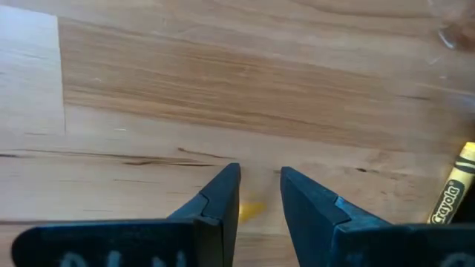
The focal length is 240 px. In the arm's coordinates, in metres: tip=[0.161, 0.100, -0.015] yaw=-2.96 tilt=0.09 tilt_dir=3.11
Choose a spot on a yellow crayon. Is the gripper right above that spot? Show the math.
Yellow crayon: at (457, 185)
Where the gripper would land: (264, 172)
Offset right in the image ≈ 0.104 m
Offset up in the image ≈ -0.014 m
Image right, in the arm's axes = (cos(yaw), sin(yaw)) = (cos(-2.96), sin(-2.96)) = (-0.984, -0.181)
Image up, in the arm's axes = (-sin(yaw), cos(yaw)) = (0.181, -0.984)
Move = offset right · image right + offset up · image up = 0.104 · (-0.984, -0.181) + (-0.014) · (0.181, -0.984) = (-0.105, -0.005) m
Goal = tip + move = (0.161, 0.100) + (-0.105, -0.005) = (0.056, 0.095) m
Length of the move = √((-0.105)² + (-0.005)²) = 0.105 m
Lined up (within 0.02 m)? 0.105 ≥ 0.02, so no
